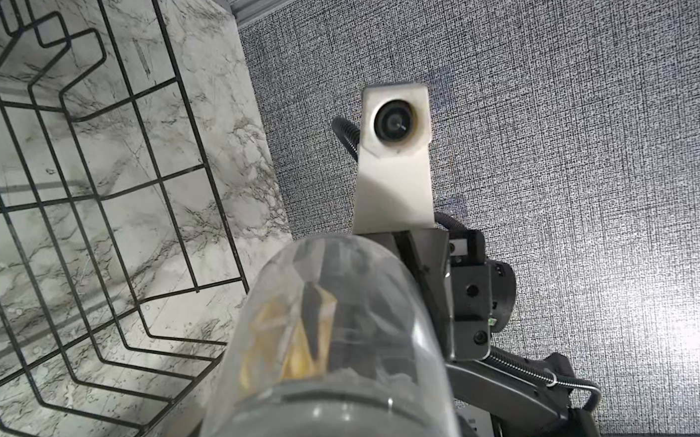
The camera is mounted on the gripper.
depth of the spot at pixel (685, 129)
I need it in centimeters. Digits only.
61.4

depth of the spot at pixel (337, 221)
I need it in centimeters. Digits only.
76.5

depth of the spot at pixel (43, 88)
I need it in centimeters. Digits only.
29.0

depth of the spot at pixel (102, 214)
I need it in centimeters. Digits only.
31.9

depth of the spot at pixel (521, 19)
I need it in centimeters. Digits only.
64.6

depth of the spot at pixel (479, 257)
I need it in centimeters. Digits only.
19.6

